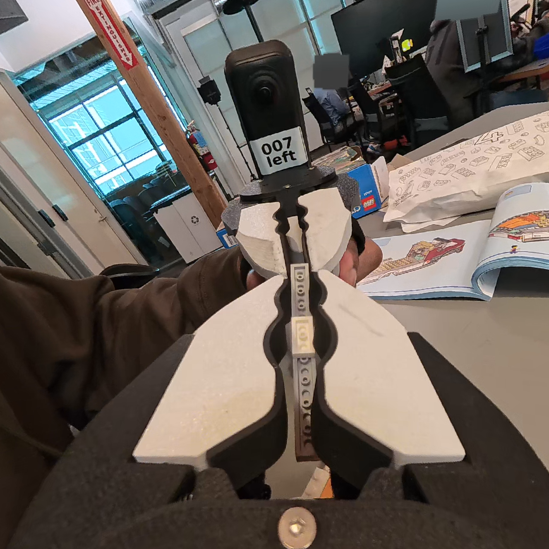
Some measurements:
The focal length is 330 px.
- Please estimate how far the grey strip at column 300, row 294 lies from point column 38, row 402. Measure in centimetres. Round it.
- 31 cm
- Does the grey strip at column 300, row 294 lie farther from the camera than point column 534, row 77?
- Nope
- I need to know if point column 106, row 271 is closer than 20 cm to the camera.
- Nope
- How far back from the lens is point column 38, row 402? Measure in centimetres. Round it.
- 32 cm
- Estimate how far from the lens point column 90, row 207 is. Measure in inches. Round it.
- 154 in
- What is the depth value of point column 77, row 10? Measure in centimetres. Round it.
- 355 cm
